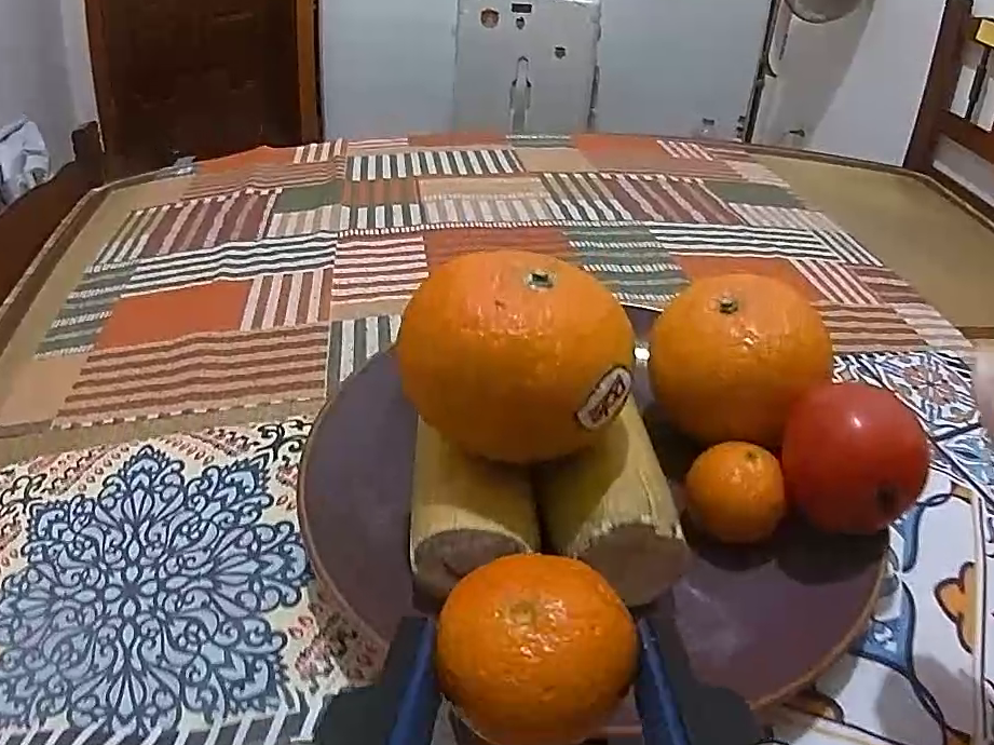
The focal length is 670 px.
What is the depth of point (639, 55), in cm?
181.5
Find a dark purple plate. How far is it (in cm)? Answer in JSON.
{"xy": [768, 615], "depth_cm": 18.6}
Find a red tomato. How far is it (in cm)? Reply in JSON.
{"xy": [853, 455], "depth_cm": 17.6}
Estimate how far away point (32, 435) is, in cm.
49.9
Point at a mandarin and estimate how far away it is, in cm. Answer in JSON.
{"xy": [535, 639], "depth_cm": 10.5}
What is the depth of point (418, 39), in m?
1.657
